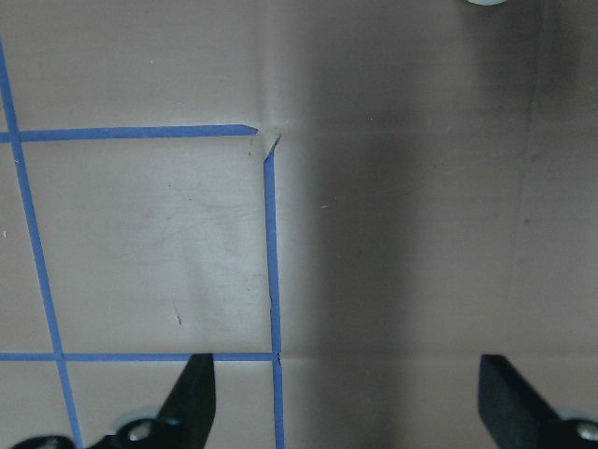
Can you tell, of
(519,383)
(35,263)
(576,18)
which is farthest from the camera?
(35,263)

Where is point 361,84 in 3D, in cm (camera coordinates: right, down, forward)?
(4.8, -12.3, 38.5)

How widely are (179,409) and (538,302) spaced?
42.9 centimetres

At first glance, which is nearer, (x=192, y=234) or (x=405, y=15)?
(x=405, y=15)

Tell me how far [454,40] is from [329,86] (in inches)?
4.44

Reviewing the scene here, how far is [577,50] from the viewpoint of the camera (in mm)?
373

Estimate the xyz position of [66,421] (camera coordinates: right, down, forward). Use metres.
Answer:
(-0.276, 0.226, 0.499)

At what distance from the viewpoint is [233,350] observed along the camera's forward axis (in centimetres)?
46.6

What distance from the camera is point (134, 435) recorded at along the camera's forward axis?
0.097m

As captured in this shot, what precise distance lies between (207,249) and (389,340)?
20.9 centimetres

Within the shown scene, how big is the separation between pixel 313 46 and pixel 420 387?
36.4cm

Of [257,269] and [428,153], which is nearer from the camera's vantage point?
[428,153]

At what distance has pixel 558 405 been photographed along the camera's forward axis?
47.6 cm

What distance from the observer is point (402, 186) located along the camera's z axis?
41.1cm

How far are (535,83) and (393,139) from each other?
0.131 m

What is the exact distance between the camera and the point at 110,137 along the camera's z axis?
40.4 cm

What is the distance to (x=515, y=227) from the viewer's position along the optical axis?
420 millimetres

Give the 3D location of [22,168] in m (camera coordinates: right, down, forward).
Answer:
(-0.271, -0.053, 0.415)

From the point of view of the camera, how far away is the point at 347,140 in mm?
400

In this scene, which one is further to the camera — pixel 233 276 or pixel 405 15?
pixel 233 276

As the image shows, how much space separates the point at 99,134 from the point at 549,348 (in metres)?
0.498

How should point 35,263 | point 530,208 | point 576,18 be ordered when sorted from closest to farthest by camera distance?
point 576,18
point 530,208
point 35,263

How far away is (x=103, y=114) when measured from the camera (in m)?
0.398
